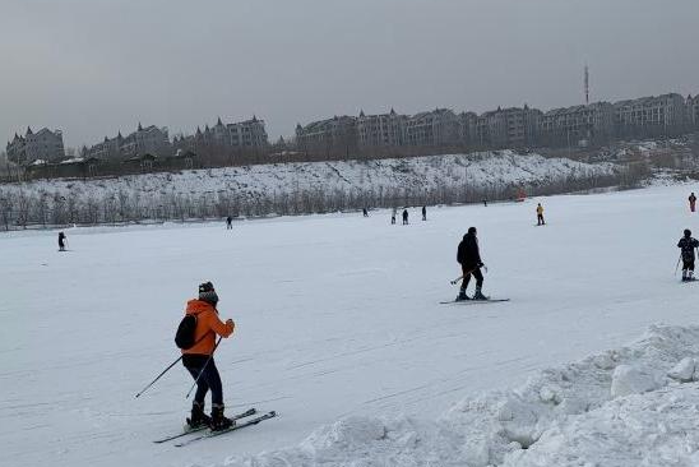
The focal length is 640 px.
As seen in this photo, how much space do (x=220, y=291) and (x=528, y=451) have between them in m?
13.9

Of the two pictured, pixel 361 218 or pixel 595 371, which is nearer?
pixel 595 371

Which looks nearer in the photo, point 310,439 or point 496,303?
point 310,439

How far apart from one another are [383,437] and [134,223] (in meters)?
65.3

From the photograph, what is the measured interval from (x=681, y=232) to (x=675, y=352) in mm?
22061

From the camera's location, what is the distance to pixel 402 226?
142 feet

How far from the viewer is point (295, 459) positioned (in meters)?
5.32

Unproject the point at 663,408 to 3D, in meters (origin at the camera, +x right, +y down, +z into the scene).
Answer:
(2.45, 1.36, 4.96)

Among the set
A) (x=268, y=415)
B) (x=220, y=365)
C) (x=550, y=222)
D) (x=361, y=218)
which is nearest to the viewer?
(x=268, y=415)

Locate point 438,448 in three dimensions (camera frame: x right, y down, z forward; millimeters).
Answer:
(762, 1846, 5505)

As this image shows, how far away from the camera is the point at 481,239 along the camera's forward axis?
97.5 ft

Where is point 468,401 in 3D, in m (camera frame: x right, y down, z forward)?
(1.23, 1.72, 6.58)

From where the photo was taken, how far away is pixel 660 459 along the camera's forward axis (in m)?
4.34

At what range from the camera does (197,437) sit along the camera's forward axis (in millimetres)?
6595

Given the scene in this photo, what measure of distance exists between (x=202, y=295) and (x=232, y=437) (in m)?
1.48

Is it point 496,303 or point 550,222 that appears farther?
point 550,222

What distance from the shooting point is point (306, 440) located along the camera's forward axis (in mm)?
5691

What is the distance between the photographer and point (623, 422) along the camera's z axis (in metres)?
4.83

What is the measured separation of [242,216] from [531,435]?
243 ft

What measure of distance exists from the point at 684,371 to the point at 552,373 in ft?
4.47

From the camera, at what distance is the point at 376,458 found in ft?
17.3

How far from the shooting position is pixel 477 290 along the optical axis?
45.7ft

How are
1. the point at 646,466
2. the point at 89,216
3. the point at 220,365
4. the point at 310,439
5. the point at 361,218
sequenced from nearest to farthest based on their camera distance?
the point at 646,466 < the point at 310,439 < the point at 220,365 < the point at 361,218 < the point at 89,216
